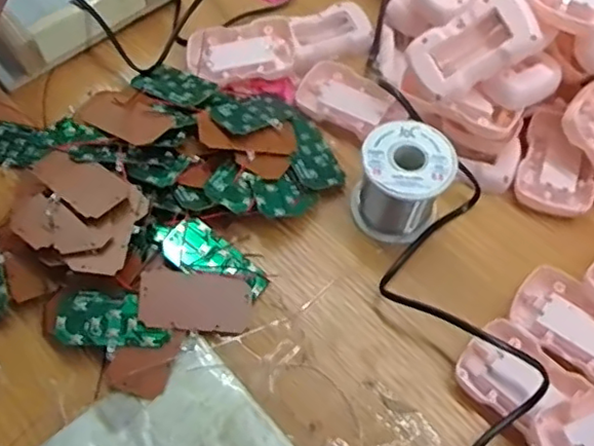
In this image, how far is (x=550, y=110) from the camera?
0.514 meters

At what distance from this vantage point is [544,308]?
16.89 inches

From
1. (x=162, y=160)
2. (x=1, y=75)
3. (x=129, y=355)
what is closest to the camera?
(x=129, y=355)

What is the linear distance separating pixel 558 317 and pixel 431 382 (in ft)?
0.313

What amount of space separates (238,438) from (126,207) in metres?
0.169

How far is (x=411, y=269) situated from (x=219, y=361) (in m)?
0.147

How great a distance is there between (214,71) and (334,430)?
29.3 centimetres

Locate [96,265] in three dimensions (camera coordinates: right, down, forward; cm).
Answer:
(-13.0, 2.8, 40.6)

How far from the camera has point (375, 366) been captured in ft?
1.368

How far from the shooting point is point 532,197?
479mm

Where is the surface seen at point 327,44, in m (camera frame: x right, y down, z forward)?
(0.026, -0.150, 0.536)

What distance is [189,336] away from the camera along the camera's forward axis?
1.353 ft

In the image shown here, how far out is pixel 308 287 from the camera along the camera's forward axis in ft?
1.451

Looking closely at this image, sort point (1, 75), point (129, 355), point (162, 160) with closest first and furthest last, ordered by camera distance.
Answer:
point (129, 355), point (162, 160), point (1, 75)

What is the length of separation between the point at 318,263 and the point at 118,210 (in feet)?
0.475

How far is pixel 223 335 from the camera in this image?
1.368 feet

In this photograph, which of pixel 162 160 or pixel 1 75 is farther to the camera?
pixel 1 75

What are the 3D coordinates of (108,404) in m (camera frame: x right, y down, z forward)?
(-0.118, 0.114, 0.391)

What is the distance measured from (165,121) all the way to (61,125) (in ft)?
0.303

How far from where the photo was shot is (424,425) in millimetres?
398

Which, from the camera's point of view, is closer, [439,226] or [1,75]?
[439,226]

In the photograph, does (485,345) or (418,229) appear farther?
(418,229)

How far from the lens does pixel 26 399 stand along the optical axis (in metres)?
0.388
